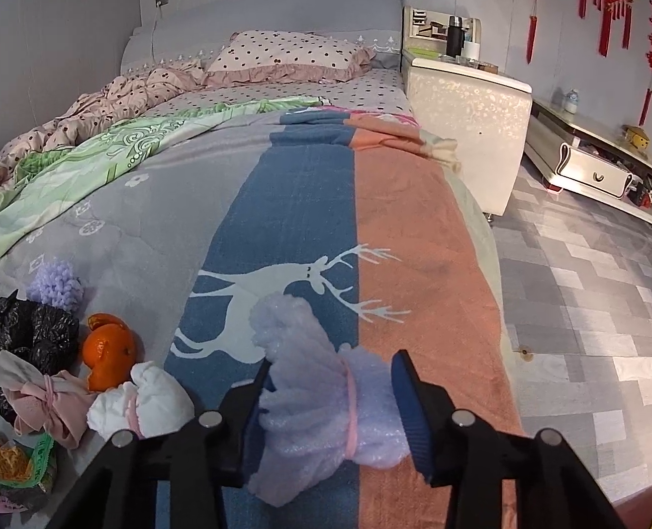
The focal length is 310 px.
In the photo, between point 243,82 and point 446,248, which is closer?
point 446,248

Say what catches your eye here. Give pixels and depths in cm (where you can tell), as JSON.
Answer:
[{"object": "purple foam ball", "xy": [57, 285]}, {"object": "tiled floor", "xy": [609, 320]}, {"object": "white nightstand", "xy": [465, 112], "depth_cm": 87.8}, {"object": "pale purple foam wrap", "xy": [316, 395], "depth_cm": 10.8}]

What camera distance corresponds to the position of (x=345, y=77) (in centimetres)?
114.9

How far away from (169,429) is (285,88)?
1336 mm

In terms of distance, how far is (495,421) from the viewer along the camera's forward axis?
0.144 m

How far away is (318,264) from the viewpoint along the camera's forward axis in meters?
0.229

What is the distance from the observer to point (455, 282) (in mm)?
221

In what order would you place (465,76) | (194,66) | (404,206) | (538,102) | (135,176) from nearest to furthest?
1. (404,206)
2. (135,176)
3. (465,76)
4. (194,66)
5. (538,102)

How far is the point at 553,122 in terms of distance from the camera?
1318 millimetres

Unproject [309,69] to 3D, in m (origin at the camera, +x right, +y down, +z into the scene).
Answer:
(-0.082, -0.886, 1.178)

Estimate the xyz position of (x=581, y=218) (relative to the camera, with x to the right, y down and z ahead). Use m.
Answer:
(1.398, -0.284, 1.233)

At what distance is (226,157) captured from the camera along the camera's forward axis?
42.5 centimetres

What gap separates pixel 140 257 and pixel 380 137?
13.45 inches

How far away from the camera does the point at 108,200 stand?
15.32 inches

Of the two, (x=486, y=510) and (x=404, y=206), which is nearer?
(x=486, y=510)

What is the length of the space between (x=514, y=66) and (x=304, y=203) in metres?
2.226

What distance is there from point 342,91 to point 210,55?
1.176 m

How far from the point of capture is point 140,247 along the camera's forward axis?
28.5 cm
